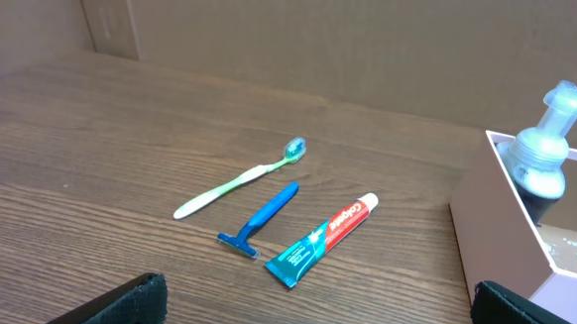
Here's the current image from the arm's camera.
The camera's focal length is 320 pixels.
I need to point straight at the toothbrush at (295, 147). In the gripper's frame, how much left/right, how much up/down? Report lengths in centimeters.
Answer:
left 2.9 cm; down 7.3 cm
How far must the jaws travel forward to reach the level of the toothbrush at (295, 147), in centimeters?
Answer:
roughly 32.1 cm
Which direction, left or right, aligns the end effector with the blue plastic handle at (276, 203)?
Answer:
left
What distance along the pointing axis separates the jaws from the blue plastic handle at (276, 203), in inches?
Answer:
roughly 8.6 in
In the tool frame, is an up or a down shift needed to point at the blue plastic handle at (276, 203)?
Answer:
down
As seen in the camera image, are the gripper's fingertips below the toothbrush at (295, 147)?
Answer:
yes
